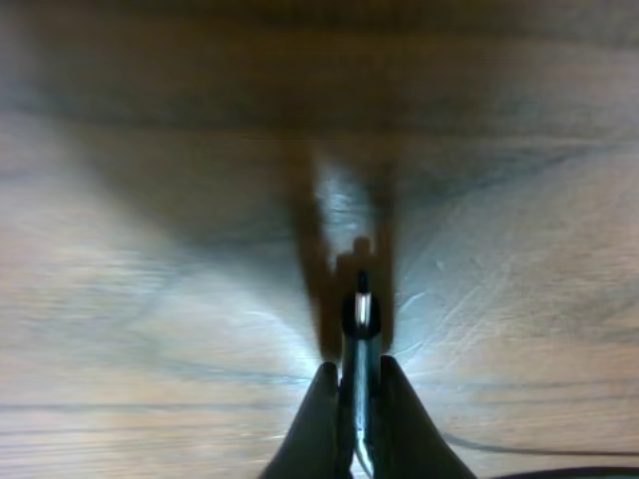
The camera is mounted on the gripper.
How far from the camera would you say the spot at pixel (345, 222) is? Close to 6.5 cm.
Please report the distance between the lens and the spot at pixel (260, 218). It's roughly 6.4 cm from the lens.
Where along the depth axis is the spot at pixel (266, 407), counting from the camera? 11.4 cm from the camera.
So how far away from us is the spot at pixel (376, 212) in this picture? Maybe 6.4 cm.
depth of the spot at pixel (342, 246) Somewhere near 6.9 cm.
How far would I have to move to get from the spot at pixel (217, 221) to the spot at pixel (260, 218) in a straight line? That's roughly 0.6 cm.
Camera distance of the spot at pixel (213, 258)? Looks like 7.0 cm.
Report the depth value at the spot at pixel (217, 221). The camera is 6.4 cm from the spot at pixel (217, 221).
